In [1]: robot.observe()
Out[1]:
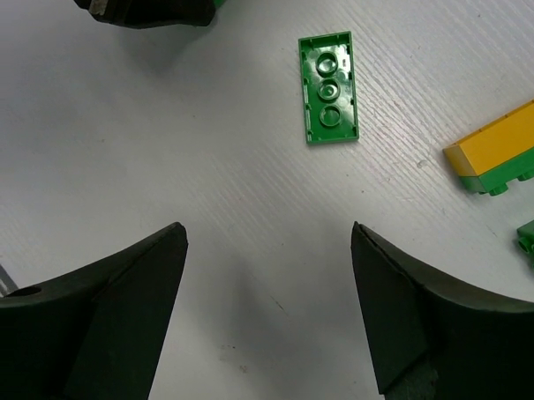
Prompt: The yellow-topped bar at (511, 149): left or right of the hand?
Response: Should be right.

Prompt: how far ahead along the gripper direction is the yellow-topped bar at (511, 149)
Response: It's 4.6 cm.

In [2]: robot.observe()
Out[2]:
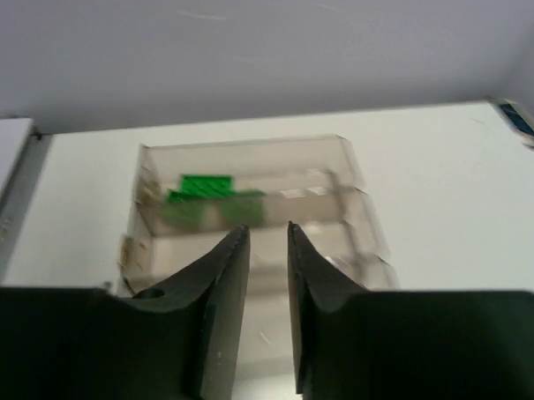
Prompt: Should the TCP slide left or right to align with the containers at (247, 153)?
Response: It's left for the containers at (247, 153).

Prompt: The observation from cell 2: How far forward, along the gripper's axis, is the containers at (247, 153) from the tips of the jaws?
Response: Roughly 20.4 cm.

